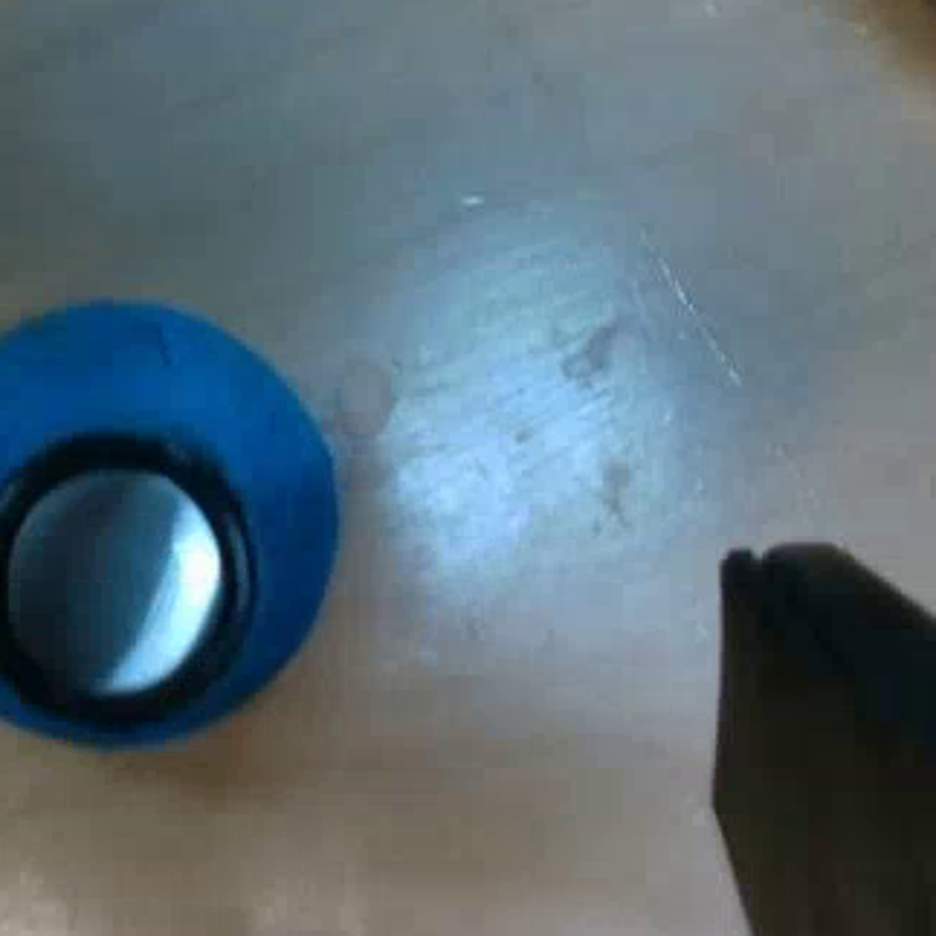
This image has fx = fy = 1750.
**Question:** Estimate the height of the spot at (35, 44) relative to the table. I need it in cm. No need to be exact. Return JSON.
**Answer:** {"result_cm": 0}

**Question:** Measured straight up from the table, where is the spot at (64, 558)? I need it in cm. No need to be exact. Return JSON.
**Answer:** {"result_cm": 7}

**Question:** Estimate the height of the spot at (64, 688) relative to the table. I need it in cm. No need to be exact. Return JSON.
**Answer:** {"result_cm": 7}

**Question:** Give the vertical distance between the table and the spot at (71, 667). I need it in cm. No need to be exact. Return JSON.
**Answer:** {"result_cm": 7}

